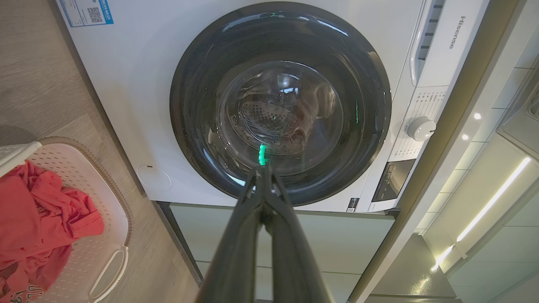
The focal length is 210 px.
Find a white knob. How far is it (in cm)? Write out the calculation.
Position in the image: (422, 128)
Edges: (414, 139), (428, 118)
Span in pixels = sqrt((428 - 414)^2 + (139 - 118)^2) = 25 px
Physical span ≈ 4.9 cm
Depth = focal length * physical span / span in pixels = 210 * 4.9 / 25 = 41.2 cm
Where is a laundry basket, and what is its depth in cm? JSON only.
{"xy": [57, 154], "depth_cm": 34.8}
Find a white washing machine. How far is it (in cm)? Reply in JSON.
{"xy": [311, 80], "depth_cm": 42.3}
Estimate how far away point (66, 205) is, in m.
0.371
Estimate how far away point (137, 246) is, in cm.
69.3
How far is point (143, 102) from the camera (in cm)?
48.4
